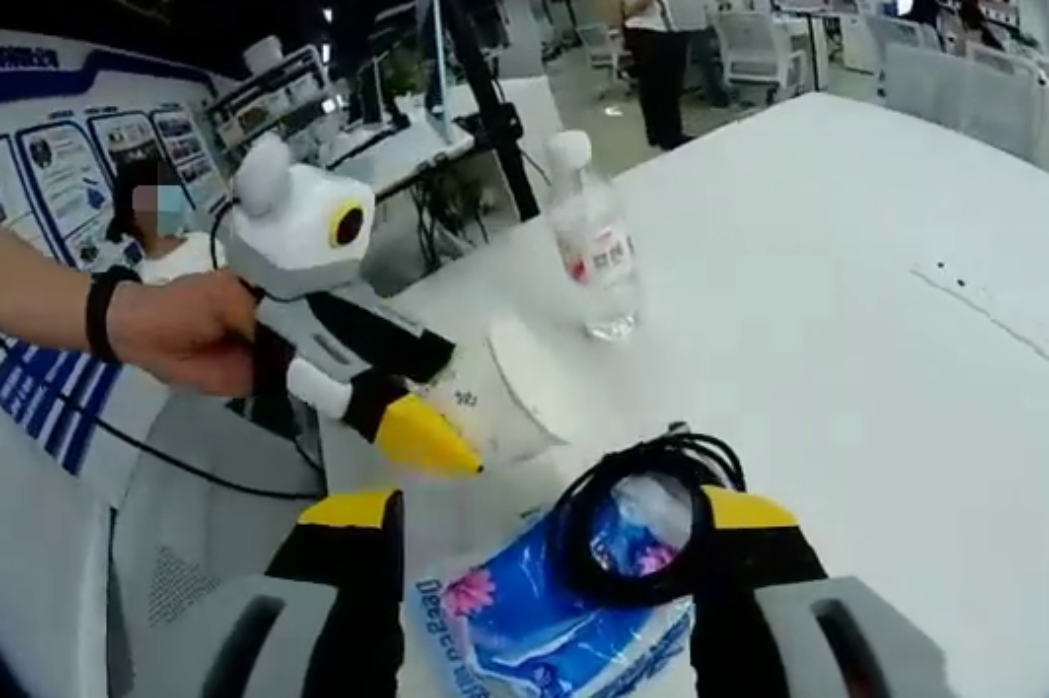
### If the photo were a map with north at the top, would the blue-and-white plastic packet at pixel (509,633) be south of the paper cup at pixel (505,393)?
yes

### Suppose both were swapped for identical balls at the same spots. Which ball would appear tinier, the bottle at pixel (588,225) or the paper cup?
the bottle

### If a sensor reports each object's distance from the lens in meters, which reading would be lower, the bottle at pixel (588,225) or the blue-and-white plastic packet at pixel (509,633)?
the blue-and-white plastic packet

